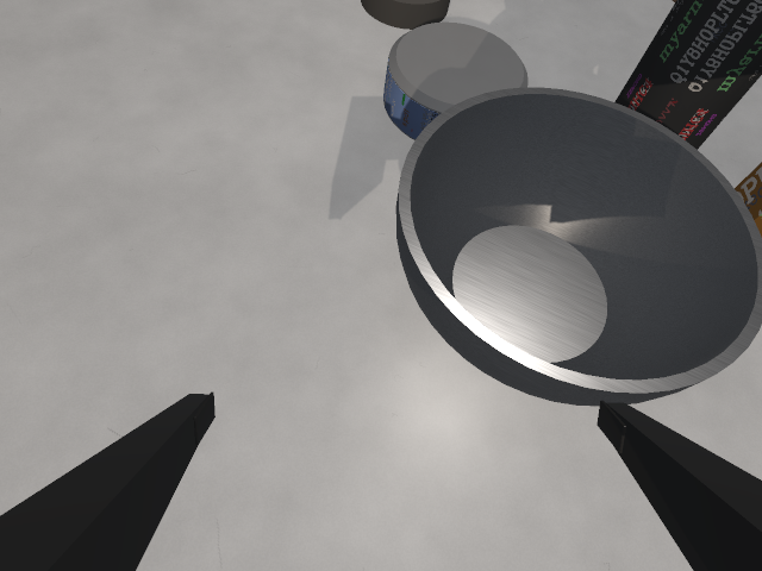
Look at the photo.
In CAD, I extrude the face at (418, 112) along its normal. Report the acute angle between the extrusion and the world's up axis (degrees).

90

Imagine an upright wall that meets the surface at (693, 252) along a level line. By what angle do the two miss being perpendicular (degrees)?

68

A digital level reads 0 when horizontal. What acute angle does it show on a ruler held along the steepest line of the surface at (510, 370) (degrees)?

85

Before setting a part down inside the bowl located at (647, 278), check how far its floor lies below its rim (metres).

0.063

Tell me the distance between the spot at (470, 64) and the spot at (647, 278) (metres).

0.158

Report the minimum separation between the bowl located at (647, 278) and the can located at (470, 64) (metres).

0.026

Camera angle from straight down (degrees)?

31

